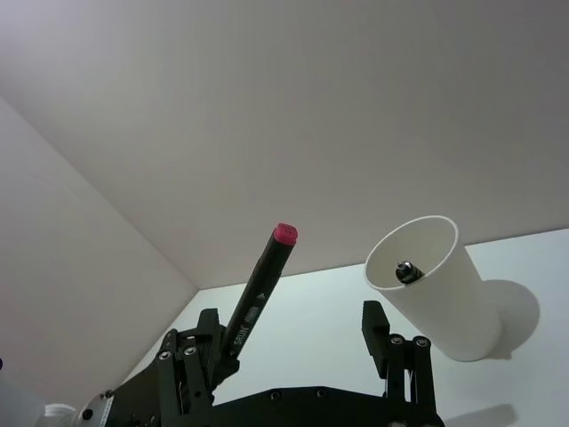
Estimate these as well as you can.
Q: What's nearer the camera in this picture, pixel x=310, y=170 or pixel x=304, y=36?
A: Pixel x=304, y=36
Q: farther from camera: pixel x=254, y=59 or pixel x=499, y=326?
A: Pixel x=254, y=59
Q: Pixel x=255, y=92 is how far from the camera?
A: 43.8 cm
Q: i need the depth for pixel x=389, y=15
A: 31.1 cm
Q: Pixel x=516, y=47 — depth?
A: 28.5 cm
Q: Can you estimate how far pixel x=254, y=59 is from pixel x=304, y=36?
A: 7.2 cm
